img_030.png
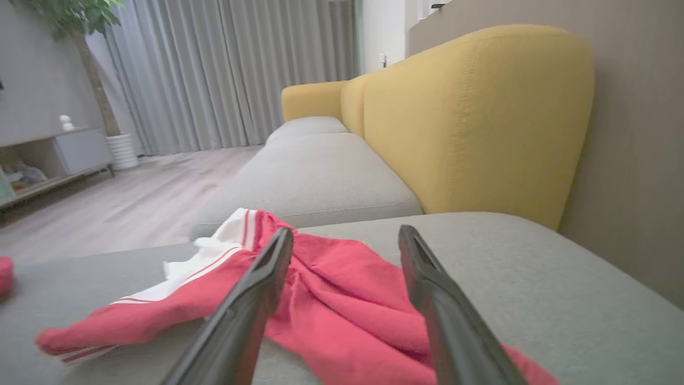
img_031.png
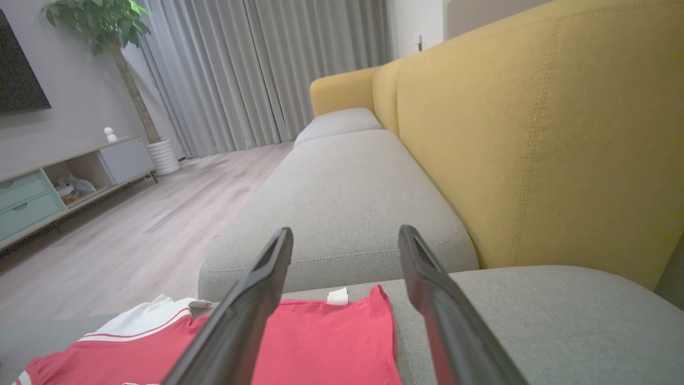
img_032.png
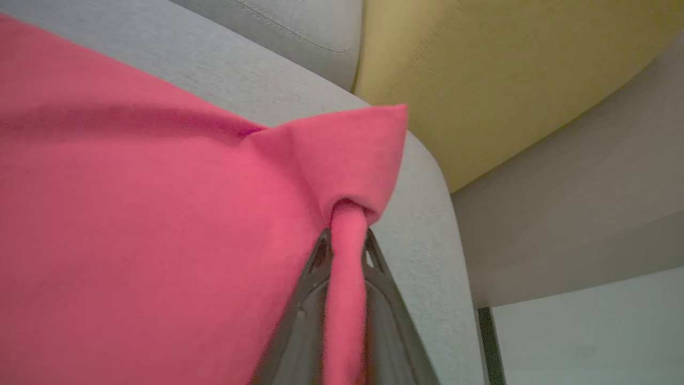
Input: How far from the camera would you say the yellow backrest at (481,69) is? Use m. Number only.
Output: 0.34
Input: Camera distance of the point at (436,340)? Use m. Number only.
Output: 0.22
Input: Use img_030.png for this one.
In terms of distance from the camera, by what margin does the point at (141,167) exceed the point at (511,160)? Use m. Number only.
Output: 2.20
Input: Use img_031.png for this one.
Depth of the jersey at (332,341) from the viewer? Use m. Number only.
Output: 0.27
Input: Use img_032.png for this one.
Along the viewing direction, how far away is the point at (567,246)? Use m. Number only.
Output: 0.38
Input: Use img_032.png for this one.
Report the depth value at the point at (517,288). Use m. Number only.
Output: 0.54
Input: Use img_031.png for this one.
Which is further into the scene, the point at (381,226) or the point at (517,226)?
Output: point at (381,226)
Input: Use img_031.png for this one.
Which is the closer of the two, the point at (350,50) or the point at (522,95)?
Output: point at (522,95)
